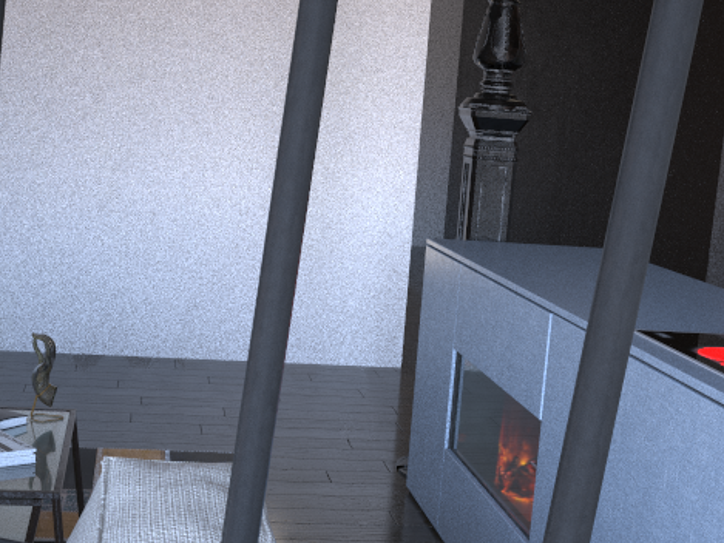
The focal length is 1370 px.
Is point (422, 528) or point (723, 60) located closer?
point (422, 528)

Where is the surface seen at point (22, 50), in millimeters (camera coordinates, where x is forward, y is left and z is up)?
(6180, 1513, 982)

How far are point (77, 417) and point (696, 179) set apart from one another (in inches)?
138

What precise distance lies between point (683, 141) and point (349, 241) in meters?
1.96

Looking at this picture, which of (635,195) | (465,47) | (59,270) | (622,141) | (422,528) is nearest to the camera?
(635,195)

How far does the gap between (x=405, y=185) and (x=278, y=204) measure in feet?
20.1

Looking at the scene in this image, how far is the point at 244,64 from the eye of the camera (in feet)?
20.8

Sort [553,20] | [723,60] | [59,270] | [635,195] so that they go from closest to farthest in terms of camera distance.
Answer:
[635,195]
[59,270]
[723,60]
[553,20]

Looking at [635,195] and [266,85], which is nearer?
[635,195]

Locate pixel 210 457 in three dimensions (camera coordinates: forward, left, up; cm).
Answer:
(470, 52, -64)

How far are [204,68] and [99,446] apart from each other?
2.19 m

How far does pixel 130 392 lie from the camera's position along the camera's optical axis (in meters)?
5.66

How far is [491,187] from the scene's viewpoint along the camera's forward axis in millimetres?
4612

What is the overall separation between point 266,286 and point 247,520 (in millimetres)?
75

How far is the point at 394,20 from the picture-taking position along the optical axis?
6.43 meters

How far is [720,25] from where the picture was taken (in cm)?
690

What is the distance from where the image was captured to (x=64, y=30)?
20.3 feet

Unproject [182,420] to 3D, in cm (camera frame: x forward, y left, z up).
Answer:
(524, 69, -57)

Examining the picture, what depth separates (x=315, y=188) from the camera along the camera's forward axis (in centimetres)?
647

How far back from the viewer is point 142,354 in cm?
644

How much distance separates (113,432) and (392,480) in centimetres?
109

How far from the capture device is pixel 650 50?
1.11 ft

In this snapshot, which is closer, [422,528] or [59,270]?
[422,528]
